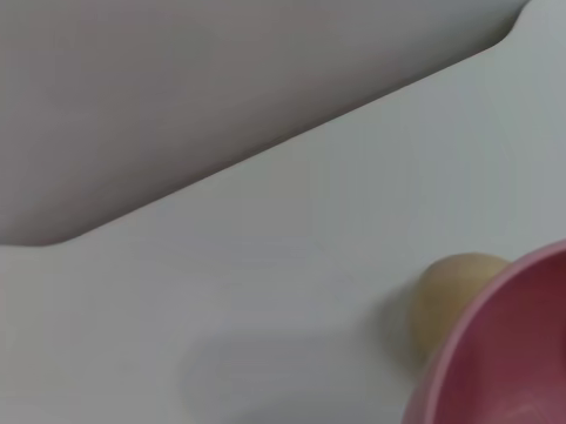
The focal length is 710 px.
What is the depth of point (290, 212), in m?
0.413
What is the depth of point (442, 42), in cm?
49.7
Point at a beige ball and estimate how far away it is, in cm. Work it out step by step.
Position in the image: (445, 298)
Edges: (410, 334), (478, 252)
Size in pixels = √((478 − 410)² + (334 − 252)²) = 107 px
Real size ≈ 5.0 cm
Distance = focal length × real size / size in pixels = 710 × 5.0 / 107 = 33.2 cm
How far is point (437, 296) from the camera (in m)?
0.325
